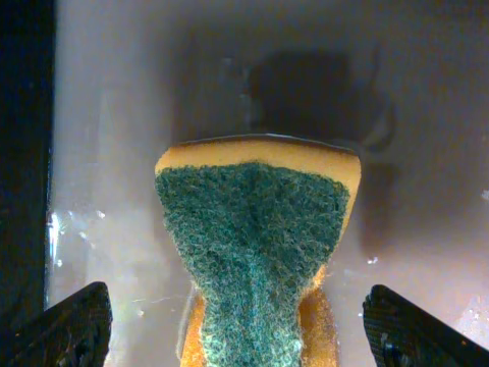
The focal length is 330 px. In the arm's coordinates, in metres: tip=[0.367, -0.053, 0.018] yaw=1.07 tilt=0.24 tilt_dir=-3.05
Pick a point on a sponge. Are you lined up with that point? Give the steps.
Sponge: pixel (257, 193)
Where the gripper would land: (234, 301)
Gap right in the picture ~ 0.006 m
Gap up in the picture ~ 0.035 m
Picture right, in the arm's axes = (cos(yaw), sin(yaw)) = (cos(1.07), sin(1.07)) = (0.480, 0.877)
Picture up, in the arm's axes = (-sin(yaw), cos(yaw)) = (-0.877, 0.480)
Move = gap right * picture right + gap up * picture up = 0.006 * (0.480, 0.877) + 0.035 * (-0.877, 0.480) = (-0.028, 0.022) m
Goal = tip + move = (0.367, -0.053) + (-0.028, 0.022) = (0.339, -0.031) m
Distance to move = sqrt((-0.028)**2 + 0.022**2) = 0.036 m
Lined up (within 0.02 m)? 0.036 >= 0.02, so no
